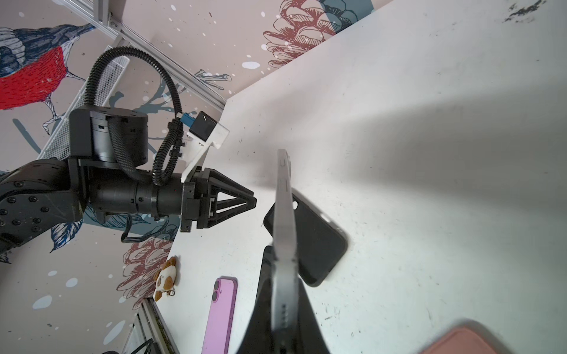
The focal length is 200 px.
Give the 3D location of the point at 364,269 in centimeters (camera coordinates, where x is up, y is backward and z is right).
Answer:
(-10.4, -23.3, 9.6)

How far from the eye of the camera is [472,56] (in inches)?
9.22

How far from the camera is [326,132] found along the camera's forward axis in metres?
0.355

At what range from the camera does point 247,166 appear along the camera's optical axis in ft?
1.659

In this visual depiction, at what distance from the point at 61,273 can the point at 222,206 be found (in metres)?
0.605

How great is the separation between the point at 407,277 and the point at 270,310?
19.2 centimetres

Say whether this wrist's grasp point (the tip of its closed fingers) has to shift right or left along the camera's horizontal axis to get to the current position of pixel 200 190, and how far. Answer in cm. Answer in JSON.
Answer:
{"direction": "left", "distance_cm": 10.7}

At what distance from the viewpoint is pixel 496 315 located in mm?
155

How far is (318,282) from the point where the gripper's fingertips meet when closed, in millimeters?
194

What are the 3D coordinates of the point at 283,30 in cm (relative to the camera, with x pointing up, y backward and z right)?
(33.3, -49.0, 0.3)

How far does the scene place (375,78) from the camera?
32.2 centimetres

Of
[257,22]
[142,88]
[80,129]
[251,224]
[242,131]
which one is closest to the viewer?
[80,129]

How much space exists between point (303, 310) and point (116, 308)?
2.747ft

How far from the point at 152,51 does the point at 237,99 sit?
31.1 cm

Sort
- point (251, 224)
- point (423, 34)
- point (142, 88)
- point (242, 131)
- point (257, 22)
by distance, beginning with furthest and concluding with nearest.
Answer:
point (142, 88) → point (242, 131) → point (257, 22) → point (251, 224) → point (423, 34)

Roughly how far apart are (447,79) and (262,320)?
31.5cm

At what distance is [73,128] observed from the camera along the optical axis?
0.698 feet

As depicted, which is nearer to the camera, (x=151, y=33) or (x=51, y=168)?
(x=51, y=168)

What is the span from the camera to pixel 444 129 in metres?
0.226

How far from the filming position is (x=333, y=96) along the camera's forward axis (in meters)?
0.375

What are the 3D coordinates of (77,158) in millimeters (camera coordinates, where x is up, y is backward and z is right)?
(16, -220, -227)

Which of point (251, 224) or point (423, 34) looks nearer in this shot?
point (423, 34)

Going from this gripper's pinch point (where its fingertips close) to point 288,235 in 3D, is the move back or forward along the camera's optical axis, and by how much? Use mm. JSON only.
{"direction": "back", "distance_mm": 24}

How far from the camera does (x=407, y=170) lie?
0.238m

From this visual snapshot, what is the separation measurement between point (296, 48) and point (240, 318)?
1.903ft

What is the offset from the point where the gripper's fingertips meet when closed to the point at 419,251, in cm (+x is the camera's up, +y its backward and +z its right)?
(-2.4, -10.9, 14.1)

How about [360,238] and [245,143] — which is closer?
[360,238]
